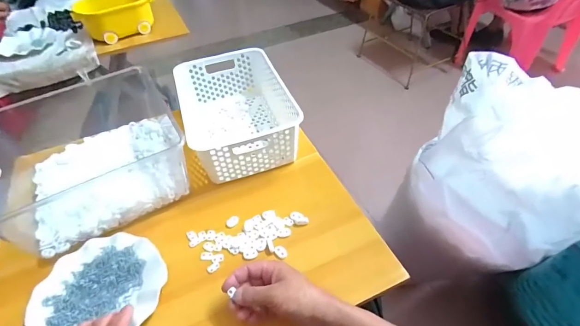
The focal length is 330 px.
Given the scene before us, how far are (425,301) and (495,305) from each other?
0.599 feet

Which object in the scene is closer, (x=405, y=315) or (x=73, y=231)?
(x=73, y=231)

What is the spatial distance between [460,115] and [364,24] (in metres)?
1.850

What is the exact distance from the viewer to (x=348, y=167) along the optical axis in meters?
2.201

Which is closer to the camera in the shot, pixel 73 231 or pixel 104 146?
pixel 73 231

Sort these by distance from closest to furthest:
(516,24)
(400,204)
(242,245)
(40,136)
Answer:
(242,245) → (400,204) → (40,136) → (516,24)

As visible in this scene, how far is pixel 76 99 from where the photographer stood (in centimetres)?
117.4

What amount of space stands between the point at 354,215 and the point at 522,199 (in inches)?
10.14

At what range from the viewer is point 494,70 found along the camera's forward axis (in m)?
0.629

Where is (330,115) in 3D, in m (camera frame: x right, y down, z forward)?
(0.267, -0.309, 2.189)

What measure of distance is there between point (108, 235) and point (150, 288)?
0.142m

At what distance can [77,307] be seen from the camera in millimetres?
486

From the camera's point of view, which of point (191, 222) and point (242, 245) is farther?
point (191, 222)

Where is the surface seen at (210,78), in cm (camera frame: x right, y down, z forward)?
(-18.8, -19.9, 78.9)

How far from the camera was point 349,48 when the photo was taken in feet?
6.182

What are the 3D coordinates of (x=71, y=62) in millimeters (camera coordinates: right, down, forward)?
(-677, -311, 1037)

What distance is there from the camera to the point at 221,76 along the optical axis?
0.796m

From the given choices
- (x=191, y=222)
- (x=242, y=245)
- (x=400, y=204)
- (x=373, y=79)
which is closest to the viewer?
(x=242, y=245)

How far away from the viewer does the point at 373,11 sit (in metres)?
2.238

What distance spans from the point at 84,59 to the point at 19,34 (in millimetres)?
297

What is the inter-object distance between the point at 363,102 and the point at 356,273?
153.3 centimetres

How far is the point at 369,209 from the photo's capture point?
210.7 cm

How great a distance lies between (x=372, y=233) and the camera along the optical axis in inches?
21.71
